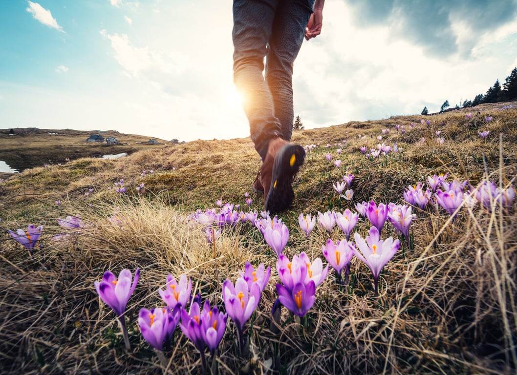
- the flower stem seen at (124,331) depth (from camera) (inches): 10
